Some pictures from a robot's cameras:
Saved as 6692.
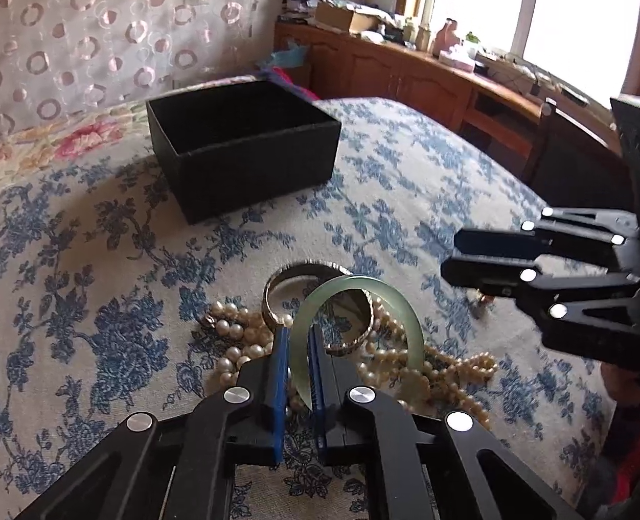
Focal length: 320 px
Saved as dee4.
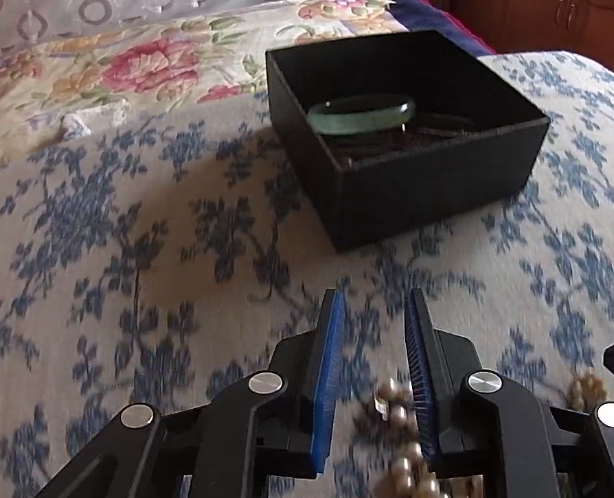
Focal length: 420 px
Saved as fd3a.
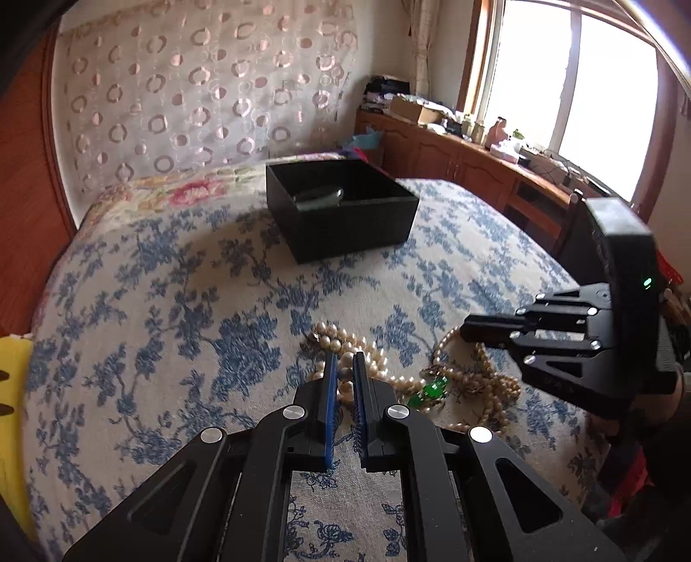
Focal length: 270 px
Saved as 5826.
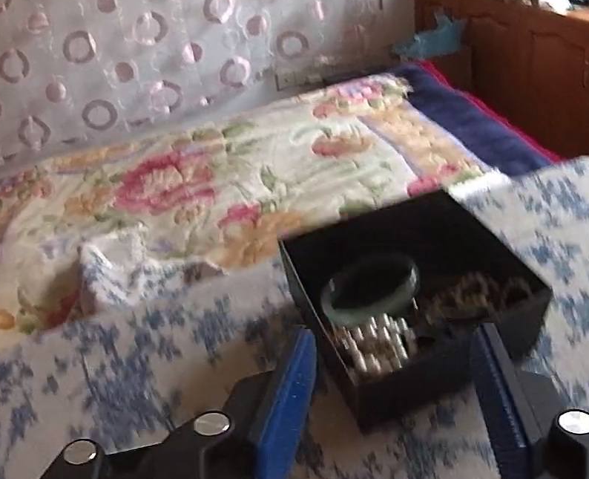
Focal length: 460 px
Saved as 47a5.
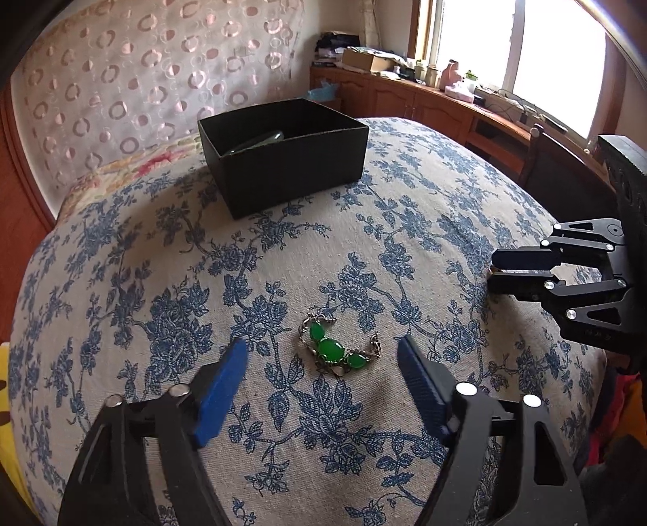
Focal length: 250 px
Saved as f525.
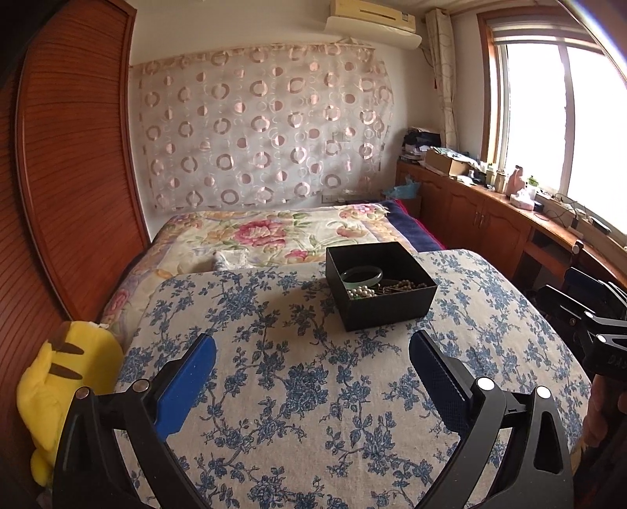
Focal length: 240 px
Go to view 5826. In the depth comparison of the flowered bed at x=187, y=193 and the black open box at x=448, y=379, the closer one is the black open box.
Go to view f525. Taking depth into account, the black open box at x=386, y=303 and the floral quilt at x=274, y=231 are 100.0 cm apart.
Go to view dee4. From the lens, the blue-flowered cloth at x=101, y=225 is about 23.4 cm away.
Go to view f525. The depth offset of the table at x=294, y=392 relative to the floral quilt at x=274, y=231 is -98.4 cm.
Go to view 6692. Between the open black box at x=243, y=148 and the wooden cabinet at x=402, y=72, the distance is 142.4 cm.
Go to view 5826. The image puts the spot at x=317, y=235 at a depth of 30.8 cm.
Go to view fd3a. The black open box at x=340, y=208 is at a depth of 21.4 cm.
